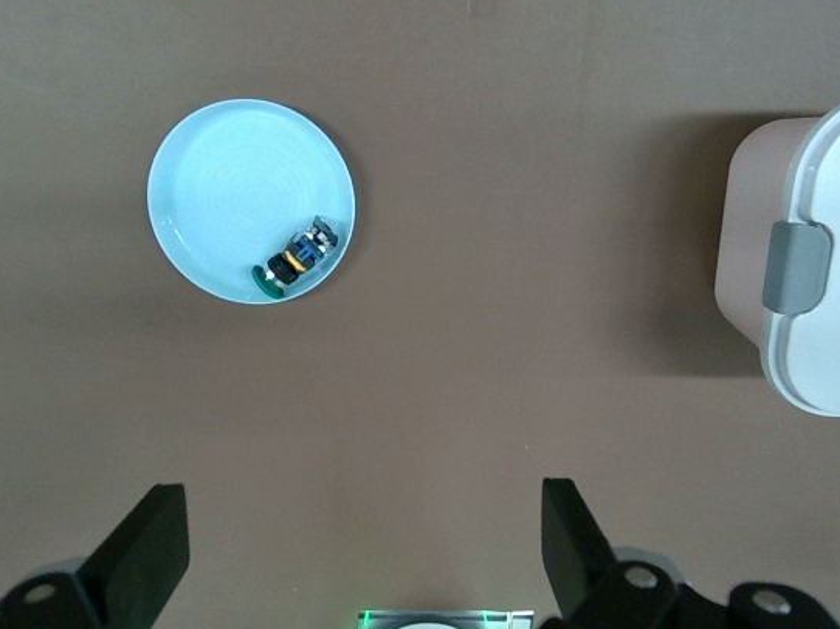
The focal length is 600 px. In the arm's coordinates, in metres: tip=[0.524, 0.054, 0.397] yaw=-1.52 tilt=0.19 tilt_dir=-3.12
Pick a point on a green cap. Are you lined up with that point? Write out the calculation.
Green cap: pixel (301, 259)
Spot straight below the gripper: (397, 211)
Error right in the picture: about -0.084 m
Error up in the picture: about -0.035 m
Picture right, in the arm's axes = (cos(yaw), sin(yaw)) = (cos(-1.52), sin(-1.52)) = (0.051, -0.999)
Picture up, in the arm's axes = (-sin(yaw), cos(yaw)) = (0.999, 0.051)
Move = error right * picture right + error up * picture up = -0.084 * (0.051, -0.999) + (-0.035) * (0.999, 0.051) = (-0.039, 0.082) m
Target = tip + move = (0.524, 0.054) + (-0.039, 0.082) = (0.485, 0.136) m
Distance to move = sqrt((-0.039)^2 + 0.082^2) = 0.091 m
Lined up (within 0.02 m)? 0.091 >= 0.02, so no
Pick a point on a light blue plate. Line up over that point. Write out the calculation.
Light blue plate: pixel (222, 186)
Spot straight below the gripper: (397, 211)
Error right in the picture: about -0.160 m
Error up in the picture: about 0.025 m
Picture right, in the arm's axes = (cos(yaw), sin(yaw)) = (cos(-1.52), sin(-1.52)) = (0.051, -0.999)
Picture up, in the arm's axes = (-sin(yaw), cos(yaw)) = (0.999, 0.051)
Move = error right * picture right + error up * picture up = -0.160 * (0.051, -0.999) + 0.025 * (0.999, 0.051) = (0.017, 0.161) m
Target = tip + move = (0.524, 0.054) + (0.017, 0.161) = (0.541, 0.215) m
Distance to move = sqrt(0.017^2 + 0.161^2) = 0.162 m
Lined up to begin with (within 0.02 m)? 0.162 >= 0.02, so no
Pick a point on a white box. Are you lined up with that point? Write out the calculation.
White box: pixel (836, 274)
Spot straight below the gripper: (397, 211)
Error right in the picture: about 0.305 m
Error up in the picture: about -0.020 m
Picture right, in the arm's axes = (cos(yaw), sin(yaw)) = (cos(-1.52), sin(-1.52)) = (0.051, -0.999)
Picture up, in the arm's axes = (-sin(yaw), cos(yaw)) = (0.999, 0.051)
Move = error right * picture right + error up * picture up = 0.305 * (0.051, -0.999) + (-0.020) * (0.999, 0.051) = (-0.004, -0.306) m
Target = tip + move = (0.524, 0.054) + (-0.004, -0.306) = (0.520, -0.252) m
Distance to move = sqrt((-0.004)^2 + (-0.306)^2) = 0.306 m
Lined up (within 0.02 m)? 0.306 >= 0.02, so no
